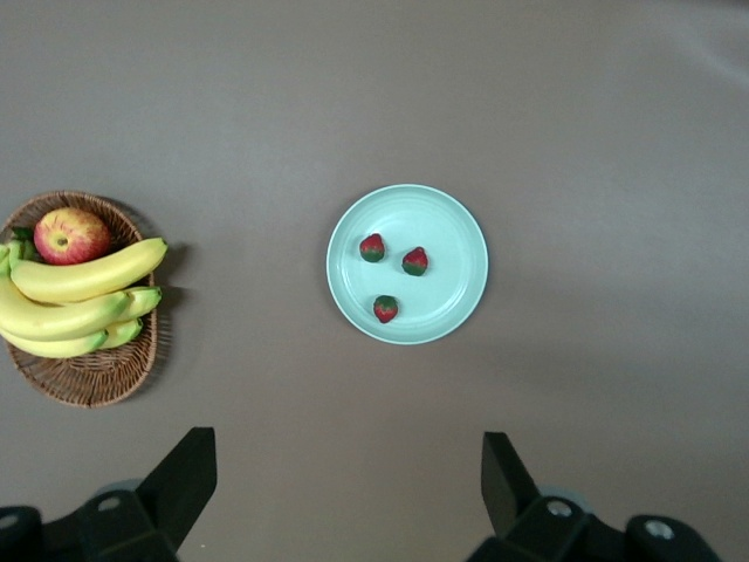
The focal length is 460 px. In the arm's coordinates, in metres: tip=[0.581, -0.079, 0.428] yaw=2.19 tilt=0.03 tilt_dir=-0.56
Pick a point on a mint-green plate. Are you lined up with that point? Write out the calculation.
Mint-green plate: pixel (412, 216)
Where the gripper would land: (379, 303)
Error right in the image ≈ 0.043 m
Error up in the image ≈ 0.108 m
Image right, in the arm's axes = (cos(yaw), sin(yaw)) = (cos(2.19), sin(2.19)) = (-0.580, 0.814)
Image up, in the arm's axes = (-sin(yaw), cos(yaw)) = (-0.814, -0.580)
Move = error right × image right + error up × image up = 0.043 × (-0.580, 0.814) + 0.108 × (-0.814, -0.580) = (-0.113, -0.028) m
New position = tip + move = (0.581, -0.079) + (-0.113, -0.028) = (0.468, -0.107) m
Length of the move = √((-0.113)² + (-0.028)²) = 0.116 m
Lined up (within 0.02 m)? 0.116 ≥ 0.02, so no
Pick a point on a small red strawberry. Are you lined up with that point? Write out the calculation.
Small red strawberry: pixel (386, 305)
Where the gripper would land: (379, 303)
Error right in the image ≈ 0.009 m
Error up in the image ≈ -0.001 m
Image right, in the arm's axes = (cos(yaw), sin(yaw)) = (cos(2.19), sin(2.19)) = (-0.580, 0.814)
Image up, in the arm's axes = (-sin(yaw), cos(yaw)) = (-0.814, -0.580)
Move = error right × image right + error up × image up = 0.009 × (-0.580, 0.814) + (-0.001) × (-0.814, -0.580) = (-0.004, 0.008) m
New position = tip + move = (0.581, -0.079) + (-0.004, 0.008) = (0.577, -0.071) m
Length of the move = √((-0.004)² + 0.008²) = 0.009 m
Lined up (within 0.02 m)? 0.009 < 0.02, so yes
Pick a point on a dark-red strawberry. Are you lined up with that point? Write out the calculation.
Dark-red strawberry: pixel (370, 246)
Where the gripper would land: (379, 303)
Error right in the image ≈ -0.009 m
Error up in the image ≈ 0.072 m
Image right, in the arm's axes = (cos(yaw), sin(yaw)) = (cos(2.19), sin(2.19)) = (-0.580, 0.814)
Image up, in the arm's axes = (-sin(yaw), cos(yaw)) = (-0.814, -0.580)
Move = error right × image right + error up × image up = -0.009 × (-0.580, 0.814) + 0.072 × (-0.814, -0.580) = (-0.053, -0.049) m
New position = tip + move = (0.581, -0.079) + (-0.053, -0.049) = (0.528, -0.128) m
Length of the move = √((-0.053)² + (-0.049)²) = 0.072 m
Lined up (within 0.02 m)? 0.072 ≥ 0.02, so no
